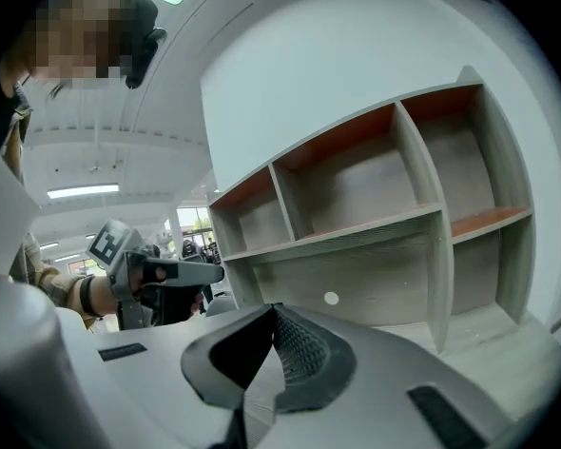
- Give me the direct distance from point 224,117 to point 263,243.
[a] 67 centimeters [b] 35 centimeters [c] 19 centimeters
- a
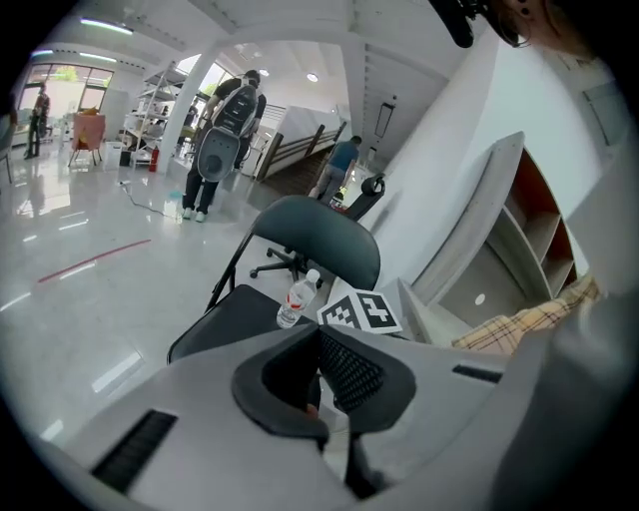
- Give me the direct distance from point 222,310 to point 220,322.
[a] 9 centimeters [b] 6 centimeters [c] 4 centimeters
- c
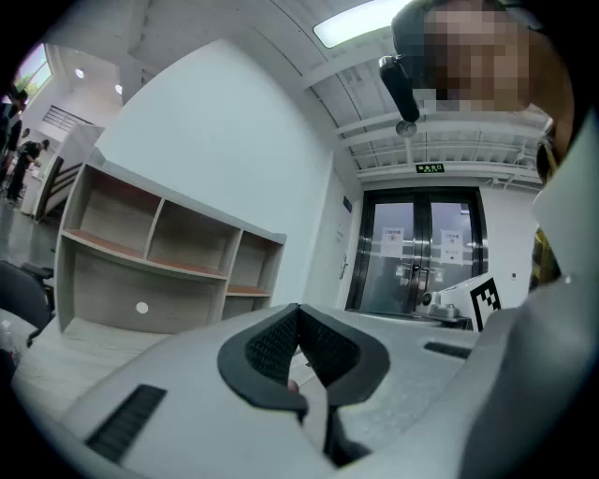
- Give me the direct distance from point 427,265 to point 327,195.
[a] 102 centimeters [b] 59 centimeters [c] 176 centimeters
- c
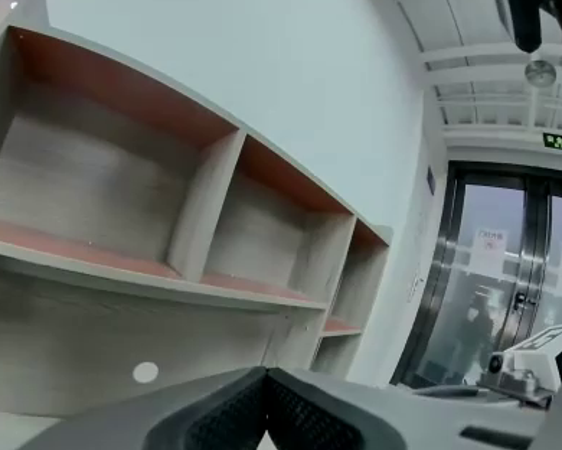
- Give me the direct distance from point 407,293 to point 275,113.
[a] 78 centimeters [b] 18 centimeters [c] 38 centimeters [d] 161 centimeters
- d
